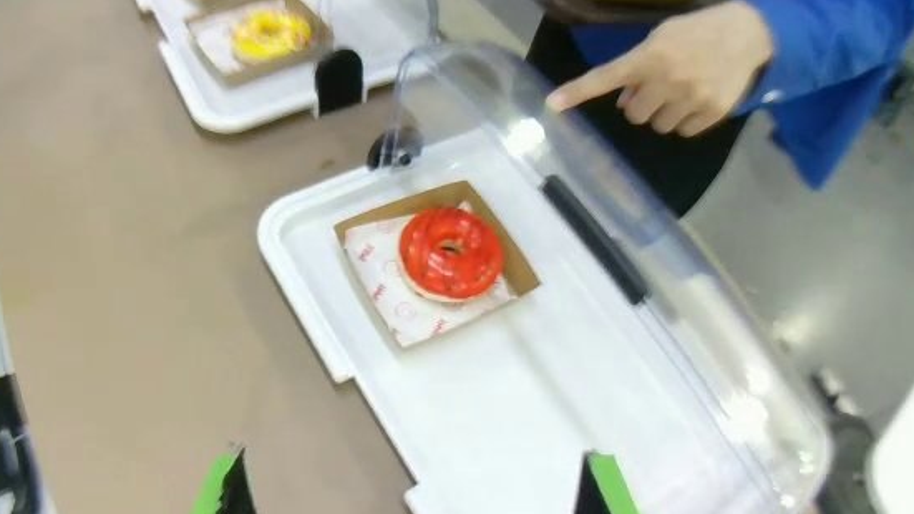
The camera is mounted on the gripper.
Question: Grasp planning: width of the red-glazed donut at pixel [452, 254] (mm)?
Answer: 89 mm.

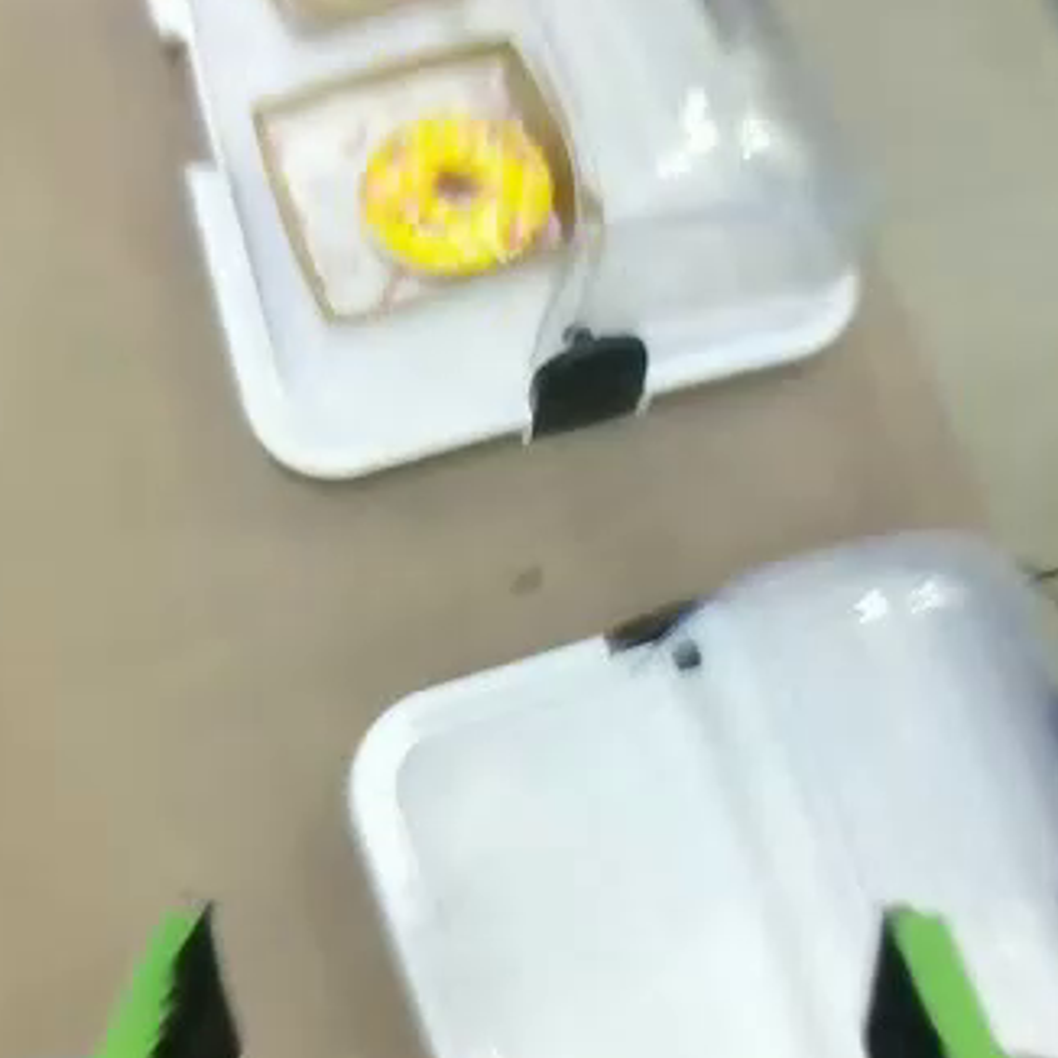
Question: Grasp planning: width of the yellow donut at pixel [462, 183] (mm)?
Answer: 93 mm.

